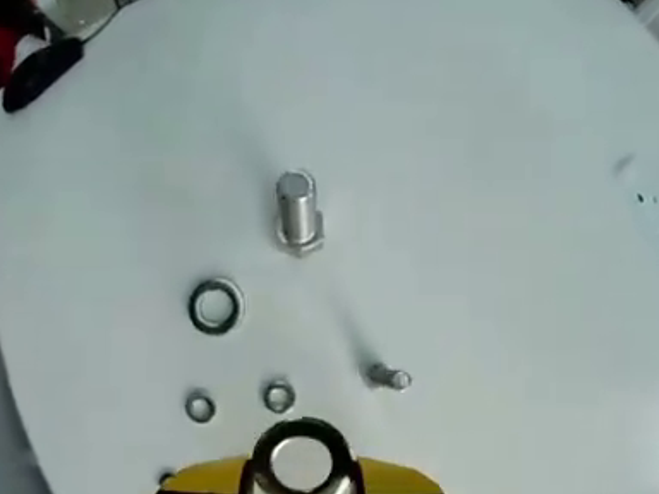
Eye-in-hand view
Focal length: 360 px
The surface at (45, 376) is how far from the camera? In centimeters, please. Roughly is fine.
It's about 19 centimeters away.
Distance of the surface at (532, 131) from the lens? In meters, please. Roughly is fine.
Estimated at 0.28 meters.
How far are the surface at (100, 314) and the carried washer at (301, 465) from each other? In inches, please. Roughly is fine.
My estimate is 7 inches.
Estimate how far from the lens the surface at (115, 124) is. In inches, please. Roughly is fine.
About 10 inches from the camera.
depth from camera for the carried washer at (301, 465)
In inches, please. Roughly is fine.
Estimated at 7 inches.
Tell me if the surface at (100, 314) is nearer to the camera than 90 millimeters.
No.
